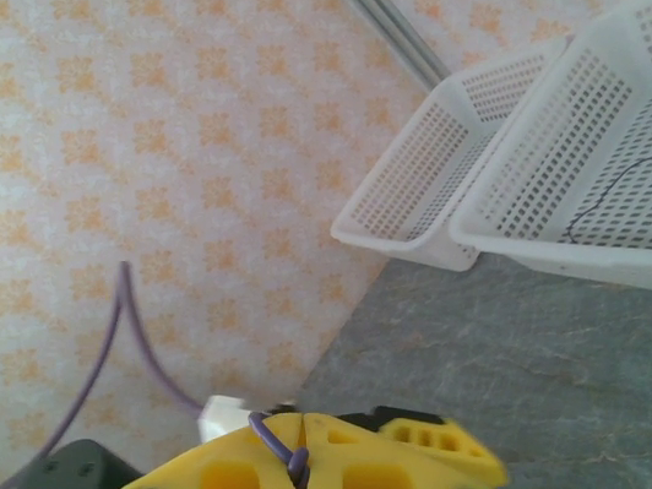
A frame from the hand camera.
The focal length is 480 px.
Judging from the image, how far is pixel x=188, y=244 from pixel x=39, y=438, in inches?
approx. 13.2 in
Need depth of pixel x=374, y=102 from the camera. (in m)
approx. 0.819 m
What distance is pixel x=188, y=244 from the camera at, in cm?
approx. 70.4 cm
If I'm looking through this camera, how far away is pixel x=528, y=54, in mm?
approx. 668 mm
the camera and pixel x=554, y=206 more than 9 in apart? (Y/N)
Y
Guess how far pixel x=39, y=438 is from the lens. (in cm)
approx. 63.3 cm
